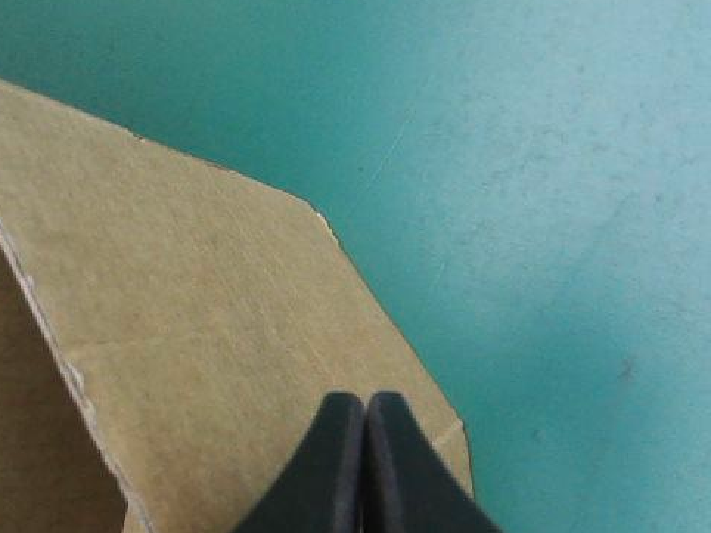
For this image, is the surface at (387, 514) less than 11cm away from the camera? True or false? True.
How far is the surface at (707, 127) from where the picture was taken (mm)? Approx. 246mm.
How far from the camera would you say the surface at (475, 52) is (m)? Approx. 0.269m.
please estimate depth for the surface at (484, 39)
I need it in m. Approx. 0.268m.
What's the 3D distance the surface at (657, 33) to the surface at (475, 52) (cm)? Approx. 6.2cm.
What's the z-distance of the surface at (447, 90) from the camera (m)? Approx. 0.272m.
